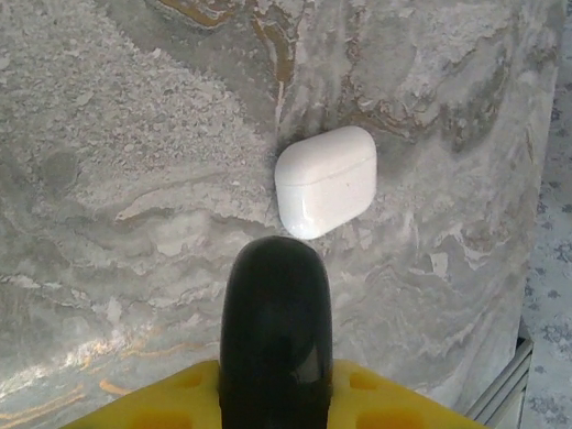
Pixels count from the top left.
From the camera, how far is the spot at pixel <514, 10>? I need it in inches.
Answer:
Around 13.6 inches.
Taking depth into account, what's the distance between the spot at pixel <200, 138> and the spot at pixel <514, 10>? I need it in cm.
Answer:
Somewhere around 30.6 centimeters.
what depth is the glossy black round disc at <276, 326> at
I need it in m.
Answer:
Looks like 0.070 meters.
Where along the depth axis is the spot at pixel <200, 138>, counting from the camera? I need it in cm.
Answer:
It's 16.2 centimeters away.
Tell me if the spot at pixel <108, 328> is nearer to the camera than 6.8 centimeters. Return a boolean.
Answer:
False
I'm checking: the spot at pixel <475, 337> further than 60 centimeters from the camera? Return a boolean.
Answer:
False
